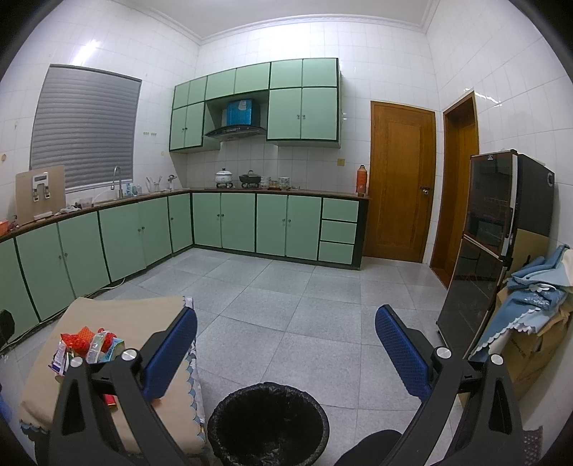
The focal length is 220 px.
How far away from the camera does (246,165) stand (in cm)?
288.1

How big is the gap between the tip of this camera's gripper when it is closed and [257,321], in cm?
143.2

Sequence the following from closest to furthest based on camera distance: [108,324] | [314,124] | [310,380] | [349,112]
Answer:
[108,324] → [310,380] → [314,124] → [349,112]

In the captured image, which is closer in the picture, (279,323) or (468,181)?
(279,323)

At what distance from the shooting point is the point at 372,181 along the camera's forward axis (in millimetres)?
2534

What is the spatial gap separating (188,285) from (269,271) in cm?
82.1

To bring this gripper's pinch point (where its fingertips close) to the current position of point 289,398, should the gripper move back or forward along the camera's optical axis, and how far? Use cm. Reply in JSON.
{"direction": "forward", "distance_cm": 45.9}

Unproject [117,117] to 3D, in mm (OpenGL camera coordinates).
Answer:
(-2000, 1500, -1680)

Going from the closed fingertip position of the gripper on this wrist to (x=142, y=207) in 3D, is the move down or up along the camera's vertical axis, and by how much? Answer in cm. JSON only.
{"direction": "up", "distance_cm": 41.5}

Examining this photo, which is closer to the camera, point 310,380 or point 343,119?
point 310,380

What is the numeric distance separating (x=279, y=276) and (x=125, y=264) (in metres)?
1.576

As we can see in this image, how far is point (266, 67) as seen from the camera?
203.9cm

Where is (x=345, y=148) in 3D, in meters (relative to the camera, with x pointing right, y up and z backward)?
(0.747, 1.196, -2.509)

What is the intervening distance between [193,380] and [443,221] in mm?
2955

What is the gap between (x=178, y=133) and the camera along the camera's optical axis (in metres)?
2.589

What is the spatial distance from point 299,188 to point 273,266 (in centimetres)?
108.6

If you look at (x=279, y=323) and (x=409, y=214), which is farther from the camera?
(x=409, y=214)

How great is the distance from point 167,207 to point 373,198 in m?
2.510

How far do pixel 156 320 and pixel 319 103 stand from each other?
243.4cm

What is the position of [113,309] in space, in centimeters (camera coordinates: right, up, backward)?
(-63.7, -24.2, -59.6)

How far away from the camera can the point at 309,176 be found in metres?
2.711

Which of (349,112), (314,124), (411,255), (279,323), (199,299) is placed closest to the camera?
(279,323)

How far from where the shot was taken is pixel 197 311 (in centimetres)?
149.8

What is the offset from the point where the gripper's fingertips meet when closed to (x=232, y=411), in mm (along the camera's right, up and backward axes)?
(-173, -503, -411)

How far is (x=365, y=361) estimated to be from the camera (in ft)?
3.541

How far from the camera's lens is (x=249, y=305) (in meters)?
1.647

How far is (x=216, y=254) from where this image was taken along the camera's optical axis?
8.772 feet
